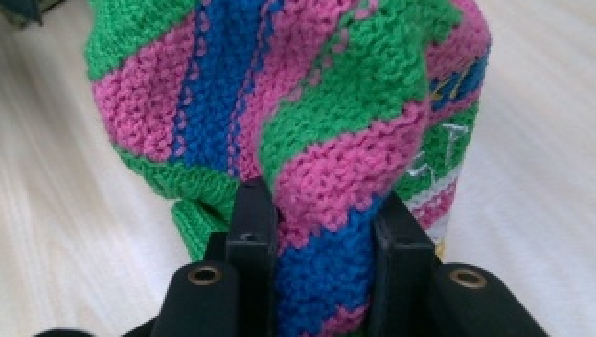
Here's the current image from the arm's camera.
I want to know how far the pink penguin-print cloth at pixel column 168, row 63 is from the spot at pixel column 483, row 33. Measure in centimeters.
I don't see a pink penguin-print cloth.
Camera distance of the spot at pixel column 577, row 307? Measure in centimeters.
approx. 17.6 cm
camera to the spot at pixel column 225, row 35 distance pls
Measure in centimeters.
approx. 8.4 cm
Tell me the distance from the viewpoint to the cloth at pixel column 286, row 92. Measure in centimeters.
approx. 8.6 cm
